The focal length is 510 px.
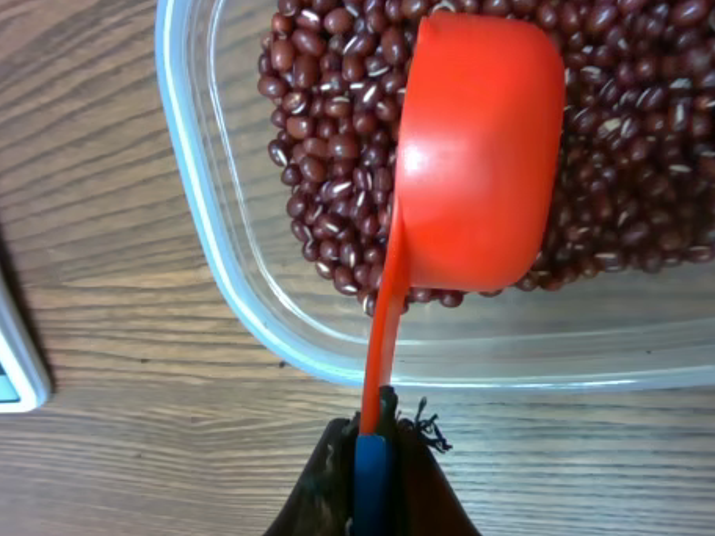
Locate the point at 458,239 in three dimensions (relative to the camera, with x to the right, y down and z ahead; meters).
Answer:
(0.019, -0.005, 0.095)

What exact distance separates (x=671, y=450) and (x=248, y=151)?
18.9cm

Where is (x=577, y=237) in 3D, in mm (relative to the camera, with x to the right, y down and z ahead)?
(56, -8, 126)

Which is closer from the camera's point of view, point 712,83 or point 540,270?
point 712,83

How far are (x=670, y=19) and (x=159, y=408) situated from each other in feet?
0.84

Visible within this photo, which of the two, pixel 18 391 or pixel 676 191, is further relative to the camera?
pixel 18 391

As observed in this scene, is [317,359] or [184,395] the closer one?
[317,359]

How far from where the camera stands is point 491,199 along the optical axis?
9.2cm

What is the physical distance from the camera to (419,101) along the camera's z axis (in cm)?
9.2

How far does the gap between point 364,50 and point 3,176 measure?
211 mm

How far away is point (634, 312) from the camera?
0.16m

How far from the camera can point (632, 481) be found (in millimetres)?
179

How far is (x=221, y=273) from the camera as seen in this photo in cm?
12.6

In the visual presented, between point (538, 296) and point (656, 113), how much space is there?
0.08 meters

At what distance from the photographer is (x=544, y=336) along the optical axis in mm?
176

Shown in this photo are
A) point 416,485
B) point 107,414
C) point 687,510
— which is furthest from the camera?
point 107,414

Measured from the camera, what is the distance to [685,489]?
17.2 cm

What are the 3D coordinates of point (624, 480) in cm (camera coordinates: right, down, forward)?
(9.8, 7.7, 17.9)

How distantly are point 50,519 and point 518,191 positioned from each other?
1.152 ft

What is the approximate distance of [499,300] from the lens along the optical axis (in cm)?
17.9

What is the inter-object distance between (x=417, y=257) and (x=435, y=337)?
0.10 meters

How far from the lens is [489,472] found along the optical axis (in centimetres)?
19.9

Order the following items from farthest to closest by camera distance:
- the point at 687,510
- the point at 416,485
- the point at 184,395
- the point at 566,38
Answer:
the point at 184,395, the point at 687,510, the point at 566,38, the point at 416,485
